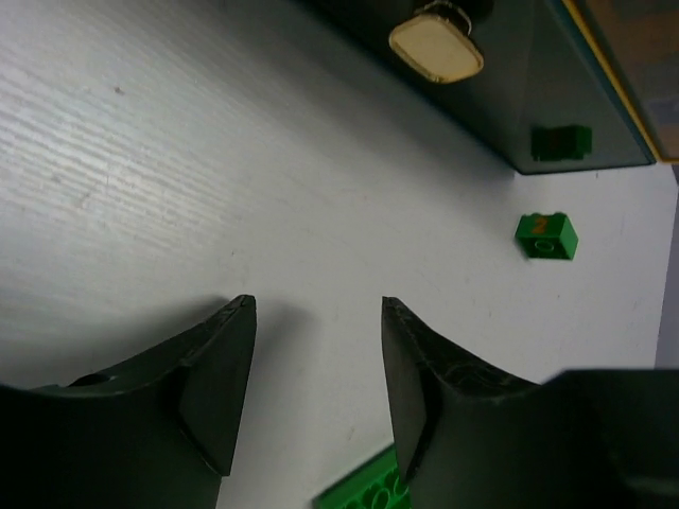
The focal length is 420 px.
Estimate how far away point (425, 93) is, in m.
0.22
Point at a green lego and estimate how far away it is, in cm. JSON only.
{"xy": [543, 235], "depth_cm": 29.1}
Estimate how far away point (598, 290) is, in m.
0.44
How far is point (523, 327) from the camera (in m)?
0.32
